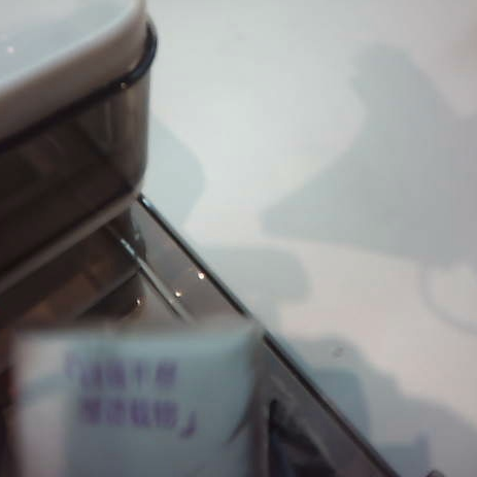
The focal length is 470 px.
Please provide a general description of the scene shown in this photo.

The photo is a blurry close-up of a pale surface with several soft grey shadows cast across it. Dark, translucent containers occupy the left and lower parts of the view, one of them with a white top. A pale packet with purple lettering appears in the foreground at the bottom.

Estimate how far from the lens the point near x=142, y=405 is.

Close to 3.8 inches.

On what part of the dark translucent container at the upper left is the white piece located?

On top of it.

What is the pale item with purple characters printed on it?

It appears to be a small packet or package.

